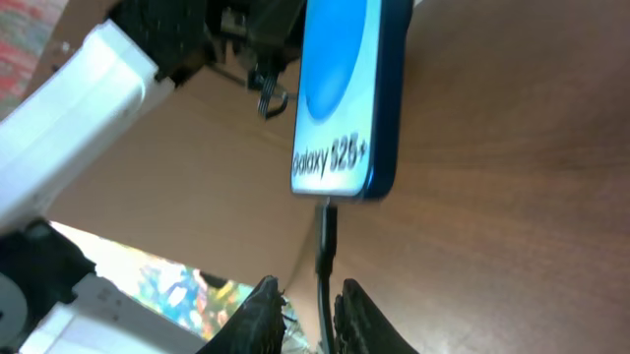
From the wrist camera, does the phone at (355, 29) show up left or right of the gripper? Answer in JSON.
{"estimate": "right"}

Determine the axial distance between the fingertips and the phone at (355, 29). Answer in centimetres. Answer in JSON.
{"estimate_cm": 3.7}

